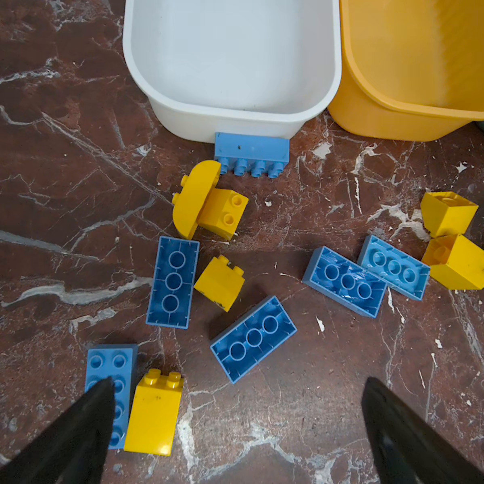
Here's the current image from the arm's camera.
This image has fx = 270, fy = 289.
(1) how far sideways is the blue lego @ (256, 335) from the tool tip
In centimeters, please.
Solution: right: 1.7cm
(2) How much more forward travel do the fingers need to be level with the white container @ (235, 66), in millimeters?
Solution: 254mm
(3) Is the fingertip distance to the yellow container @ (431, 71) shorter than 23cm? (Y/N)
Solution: N
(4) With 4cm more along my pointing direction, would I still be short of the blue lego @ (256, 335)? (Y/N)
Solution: Y
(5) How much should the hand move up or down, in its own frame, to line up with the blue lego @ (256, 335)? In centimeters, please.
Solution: down: 7.4cm
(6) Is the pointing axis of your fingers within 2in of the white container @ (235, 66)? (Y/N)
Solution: N
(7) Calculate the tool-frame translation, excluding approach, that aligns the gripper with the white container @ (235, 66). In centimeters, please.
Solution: right: 0.2cm; up: 11.2cm
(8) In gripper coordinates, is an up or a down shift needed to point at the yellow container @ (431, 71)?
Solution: up
